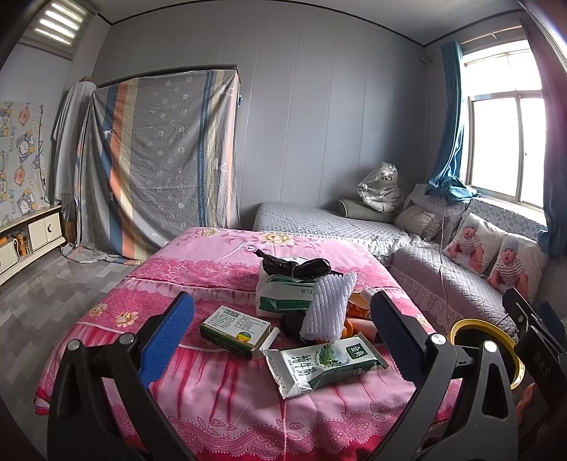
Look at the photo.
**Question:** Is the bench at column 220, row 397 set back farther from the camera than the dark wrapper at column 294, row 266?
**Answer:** no

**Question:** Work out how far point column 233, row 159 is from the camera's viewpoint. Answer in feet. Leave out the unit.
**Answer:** 5.6

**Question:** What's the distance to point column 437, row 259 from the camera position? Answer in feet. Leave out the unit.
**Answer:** 3.7

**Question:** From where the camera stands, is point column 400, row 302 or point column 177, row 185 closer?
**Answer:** point column 400, row 302

